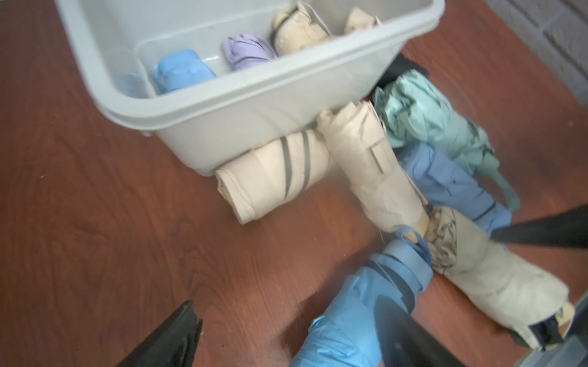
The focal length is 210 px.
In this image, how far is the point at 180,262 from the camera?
225 mm

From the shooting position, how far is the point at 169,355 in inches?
2.80

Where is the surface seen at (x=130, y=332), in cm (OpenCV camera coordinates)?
(-15.5, 13.1, 20.1)

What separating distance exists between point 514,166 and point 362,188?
28.4cm

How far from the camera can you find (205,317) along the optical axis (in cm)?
21.3

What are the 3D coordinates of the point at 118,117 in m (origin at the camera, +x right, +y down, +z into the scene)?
(-0.092, -0.037, 0.111)

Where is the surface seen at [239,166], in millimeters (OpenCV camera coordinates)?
(-51, -21, 210)

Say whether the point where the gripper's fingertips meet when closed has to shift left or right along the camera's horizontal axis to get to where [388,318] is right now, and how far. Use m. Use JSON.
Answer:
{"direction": "right", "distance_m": 0.040}

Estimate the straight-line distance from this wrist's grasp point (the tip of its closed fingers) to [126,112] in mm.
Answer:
125

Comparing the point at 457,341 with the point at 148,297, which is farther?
the point at 457,341

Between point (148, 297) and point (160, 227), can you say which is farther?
point (160, 227)

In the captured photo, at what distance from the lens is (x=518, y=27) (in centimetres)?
49.0

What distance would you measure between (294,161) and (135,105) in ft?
0.489

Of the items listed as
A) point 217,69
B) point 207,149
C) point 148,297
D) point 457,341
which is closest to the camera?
point 207,149

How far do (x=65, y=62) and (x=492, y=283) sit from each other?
1.932 feet

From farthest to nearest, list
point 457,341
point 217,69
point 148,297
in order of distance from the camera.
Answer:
point 217,69, point 457,341, point 148,297

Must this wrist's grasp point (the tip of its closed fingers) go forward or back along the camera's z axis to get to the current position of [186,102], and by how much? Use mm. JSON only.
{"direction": "forward", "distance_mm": 24}

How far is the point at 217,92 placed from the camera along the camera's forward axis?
12.4cm

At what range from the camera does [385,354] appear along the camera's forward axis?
87mm

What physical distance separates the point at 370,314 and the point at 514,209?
0.903 ft

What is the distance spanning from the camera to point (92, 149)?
249mm

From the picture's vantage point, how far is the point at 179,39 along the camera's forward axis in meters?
0.273

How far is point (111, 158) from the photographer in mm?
249

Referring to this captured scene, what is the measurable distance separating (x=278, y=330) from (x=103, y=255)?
7.88 inches

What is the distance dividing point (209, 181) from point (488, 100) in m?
0.482

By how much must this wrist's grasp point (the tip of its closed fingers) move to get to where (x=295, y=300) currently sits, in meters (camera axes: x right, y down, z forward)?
(0.006, 0.064, 0.132)

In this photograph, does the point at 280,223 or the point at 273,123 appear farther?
the point at 280,223
